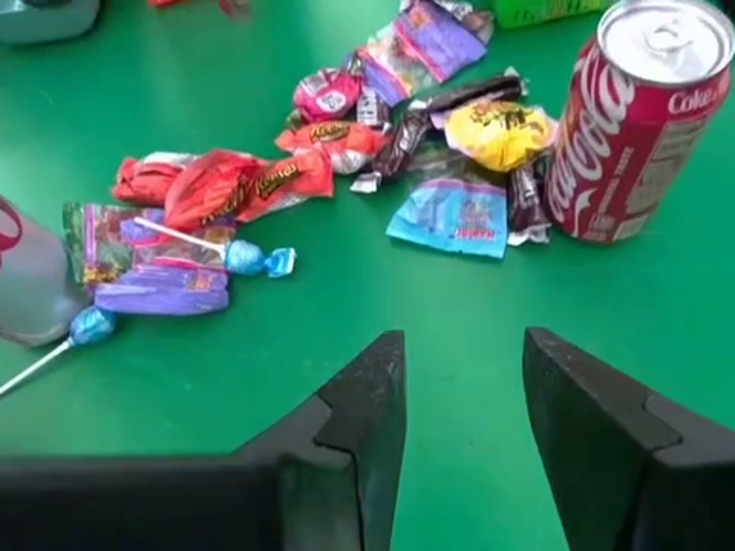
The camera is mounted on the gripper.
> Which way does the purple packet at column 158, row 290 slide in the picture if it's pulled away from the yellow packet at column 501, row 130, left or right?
Left.
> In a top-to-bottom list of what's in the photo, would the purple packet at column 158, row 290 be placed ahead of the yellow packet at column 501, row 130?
No.
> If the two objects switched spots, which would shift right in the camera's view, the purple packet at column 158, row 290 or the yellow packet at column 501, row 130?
The purple packet.
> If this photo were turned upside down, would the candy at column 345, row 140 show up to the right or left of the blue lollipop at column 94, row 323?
Left.
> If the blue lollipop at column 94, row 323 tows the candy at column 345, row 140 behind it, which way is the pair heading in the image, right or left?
Left.
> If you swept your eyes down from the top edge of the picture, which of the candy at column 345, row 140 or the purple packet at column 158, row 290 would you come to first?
The candy.
